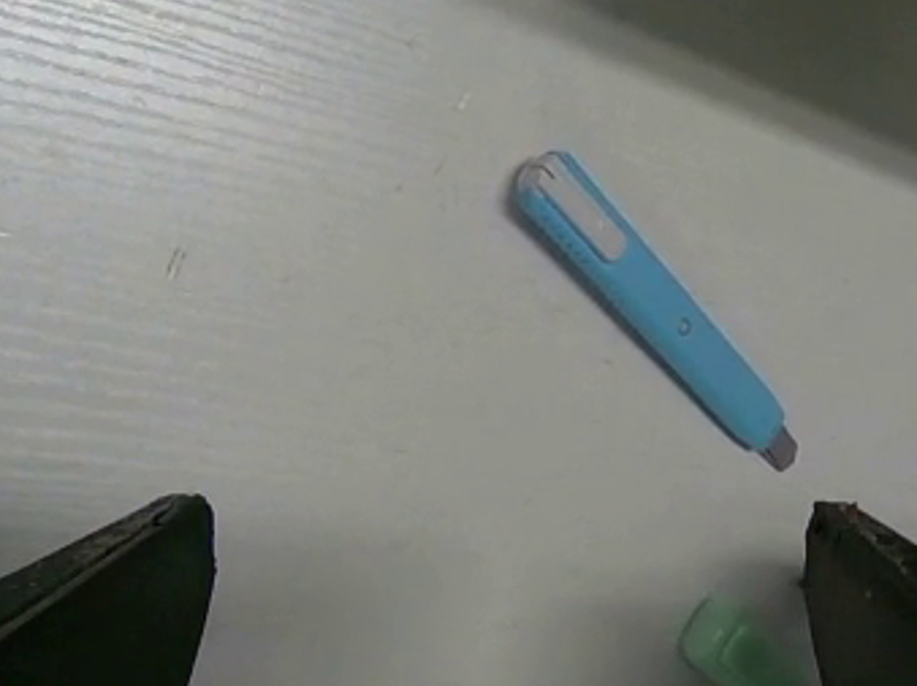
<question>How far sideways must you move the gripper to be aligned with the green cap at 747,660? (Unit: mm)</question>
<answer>It's 72 mm to the right.</answer>
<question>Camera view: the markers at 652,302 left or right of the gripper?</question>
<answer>Right, no doubt.</answer>
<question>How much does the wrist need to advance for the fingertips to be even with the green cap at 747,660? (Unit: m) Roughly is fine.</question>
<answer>The green cap at 747,660: 0.08 m.</answer>
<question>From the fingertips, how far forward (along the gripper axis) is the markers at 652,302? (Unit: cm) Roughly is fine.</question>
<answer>About 13 cm, forward only.</answer>
